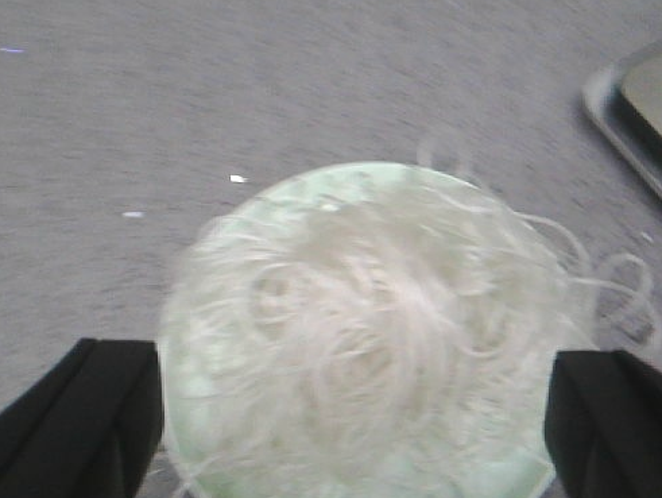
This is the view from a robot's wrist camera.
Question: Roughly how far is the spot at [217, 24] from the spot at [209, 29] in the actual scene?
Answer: 0.6 cm

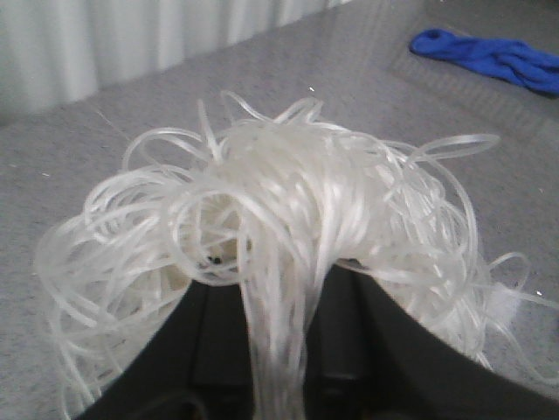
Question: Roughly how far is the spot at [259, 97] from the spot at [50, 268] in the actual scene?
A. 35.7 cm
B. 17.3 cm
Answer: A

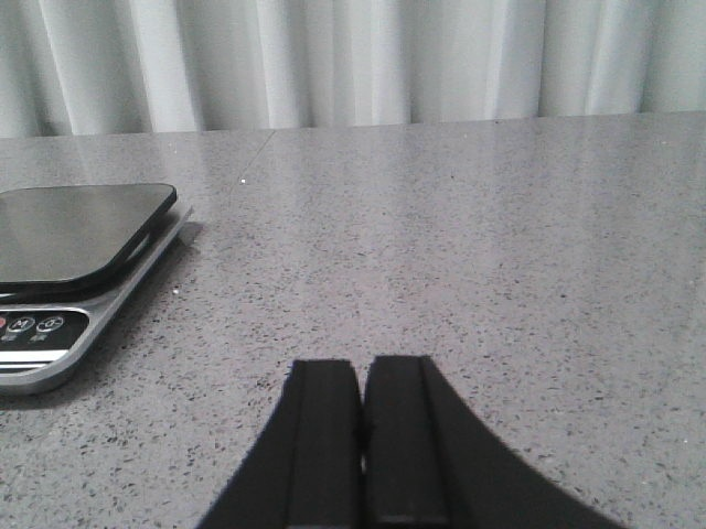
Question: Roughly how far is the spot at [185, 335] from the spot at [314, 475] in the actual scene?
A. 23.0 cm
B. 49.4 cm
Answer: A

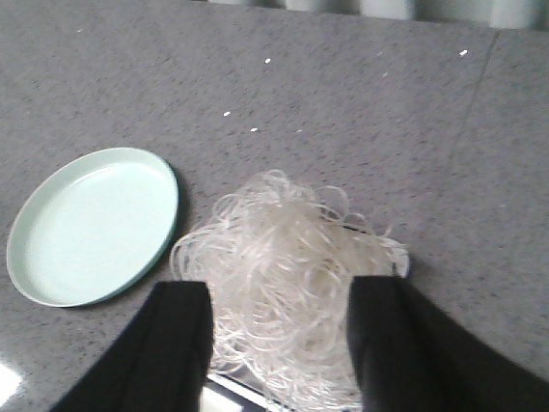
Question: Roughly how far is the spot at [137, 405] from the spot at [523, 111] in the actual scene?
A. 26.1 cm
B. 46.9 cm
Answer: B

